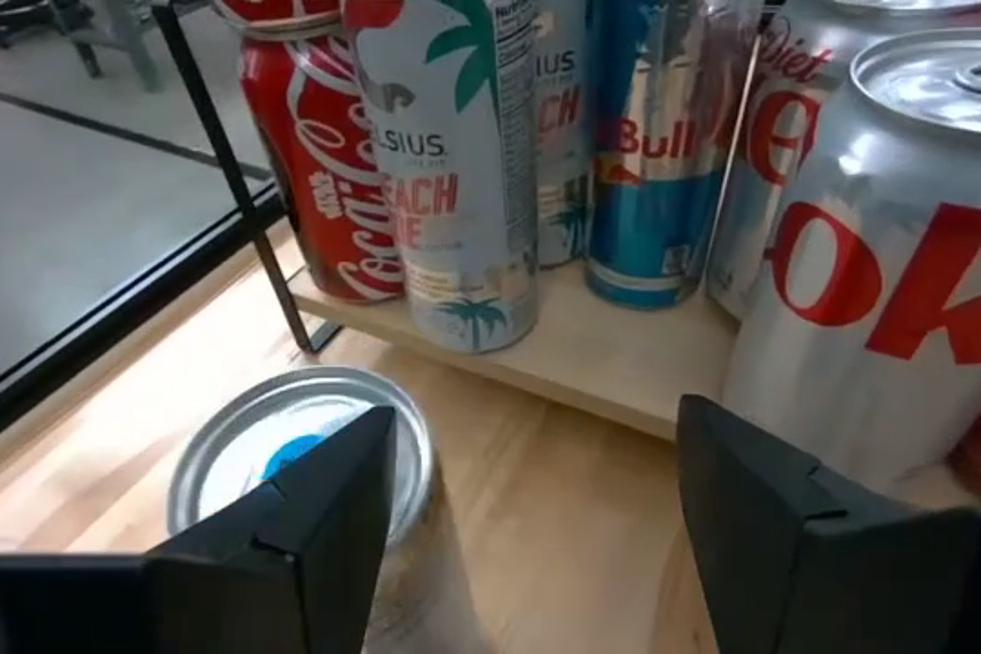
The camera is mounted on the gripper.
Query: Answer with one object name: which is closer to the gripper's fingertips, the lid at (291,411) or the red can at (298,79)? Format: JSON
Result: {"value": "lid"}
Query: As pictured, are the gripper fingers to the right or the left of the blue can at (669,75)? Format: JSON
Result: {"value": "left"}
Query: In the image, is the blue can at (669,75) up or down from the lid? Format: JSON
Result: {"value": "up"}
